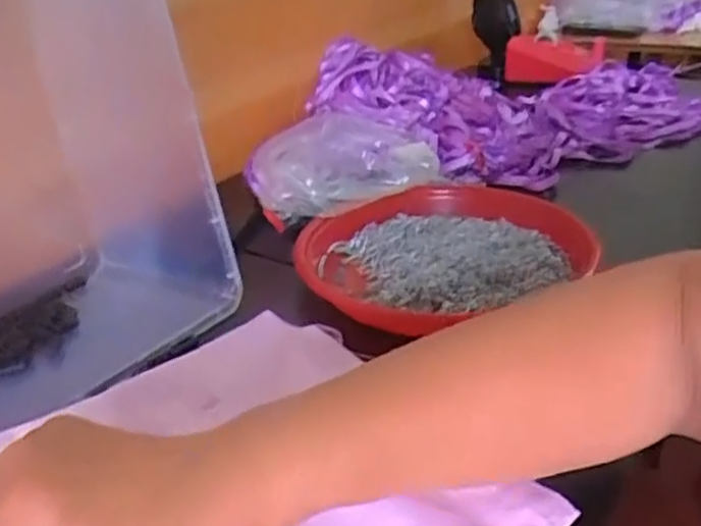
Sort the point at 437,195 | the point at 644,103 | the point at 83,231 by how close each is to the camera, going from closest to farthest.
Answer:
the point at 83,231 → the point at 437,195 → the point at 644,103

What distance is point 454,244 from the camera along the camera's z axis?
57.5 cm

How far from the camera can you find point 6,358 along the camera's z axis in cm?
48.1

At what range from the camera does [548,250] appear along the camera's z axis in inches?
22.47

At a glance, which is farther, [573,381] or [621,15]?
[621,15]

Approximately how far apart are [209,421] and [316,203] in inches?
9.61

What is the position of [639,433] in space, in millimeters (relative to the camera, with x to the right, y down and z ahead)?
(130, 77, 315)

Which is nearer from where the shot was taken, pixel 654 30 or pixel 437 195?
pixel 437 195

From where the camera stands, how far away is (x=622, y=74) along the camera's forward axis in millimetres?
984

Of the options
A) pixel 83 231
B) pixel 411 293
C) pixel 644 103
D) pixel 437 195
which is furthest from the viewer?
pixel 644 103

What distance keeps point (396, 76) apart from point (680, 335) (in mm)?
660

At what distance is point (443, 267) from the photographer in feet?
1.773

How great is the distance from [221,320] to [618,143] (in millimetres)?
535

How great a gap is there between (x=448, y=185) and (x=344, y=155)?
0.343ft

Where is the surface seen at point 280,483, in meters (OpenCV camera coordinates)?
(-0.027, 0.084, 0.266)

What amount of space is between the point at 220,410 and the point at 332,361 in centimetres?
7.5

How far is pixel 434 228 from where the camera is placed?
2.054 feet

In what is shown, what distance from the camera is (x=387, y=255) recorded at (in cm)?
59.1

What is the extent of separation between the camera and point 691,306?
29.7cm

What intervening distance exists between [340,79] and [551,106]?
269 millimetres

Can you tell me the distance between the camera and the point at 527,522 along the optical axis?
34.0cm

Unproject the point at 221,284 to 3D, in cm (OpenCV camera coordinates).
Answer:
(-10.0, 1.7, 54.3)

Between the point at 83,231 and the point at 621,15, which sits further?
the point at 621,15
